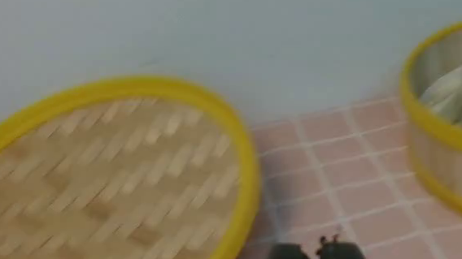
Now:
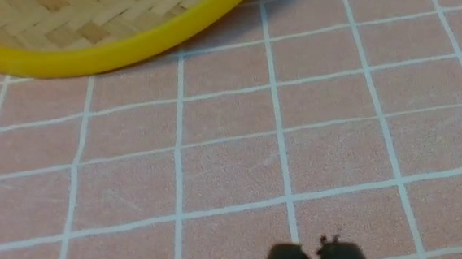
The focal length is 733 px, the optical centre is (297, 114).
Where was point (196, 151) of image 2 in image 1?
out of view
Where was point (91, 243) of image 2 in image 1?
out of view
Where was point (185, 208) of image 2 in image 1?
out of view
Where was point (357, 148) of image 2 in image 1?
out of view
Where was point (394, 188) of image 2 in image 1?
out of view
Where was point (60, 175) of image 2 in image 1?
out of view
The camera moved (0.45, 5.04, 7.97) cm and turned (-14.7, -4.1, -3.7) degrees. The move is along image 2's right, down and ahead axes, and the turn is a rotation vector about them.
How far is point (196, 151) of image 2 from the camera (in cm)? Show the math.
In image 1: out of view, so can't triangulate
Depth by eye ≈ 34.0 cm
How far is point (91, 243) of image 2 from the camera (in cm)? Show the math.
In image 1: out of view, so can't triangulate
Depth by eye ≈ 30.6 cm
